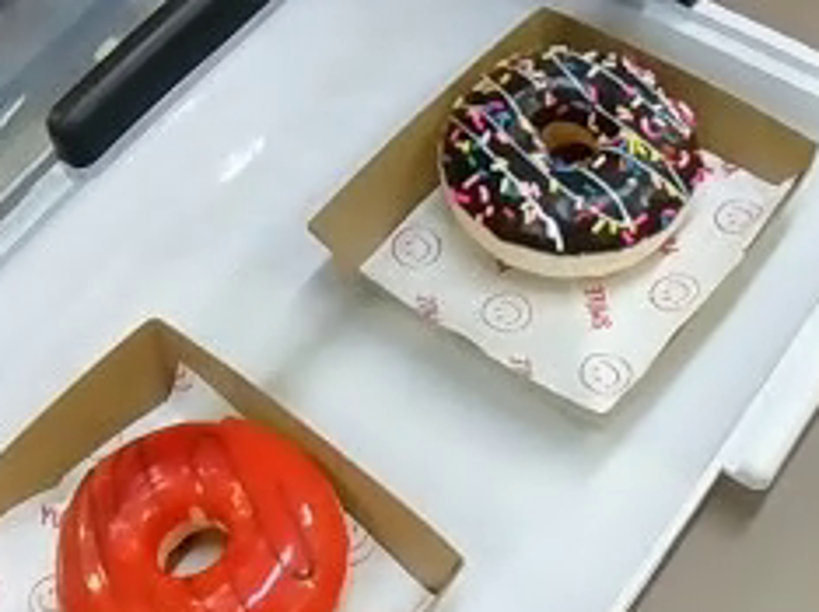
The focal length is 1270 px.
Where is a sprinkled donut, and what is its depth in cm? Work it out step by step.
Position in the image: (572, 162)
Edge pixels: (477, 83), (661, 239)
Size in the image = √((661 - 477)² + (239 - 83)²) = 241 px
Physical size ≈ 9.0 cm
Distance from the camera = focal length × physical size / size in the image = 1270 × 9.0 / 241 = 47.4 cm
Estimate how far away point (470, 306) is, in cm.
45.5
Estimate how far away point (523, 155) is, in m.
0.446
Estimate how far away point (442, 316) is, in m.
0.448
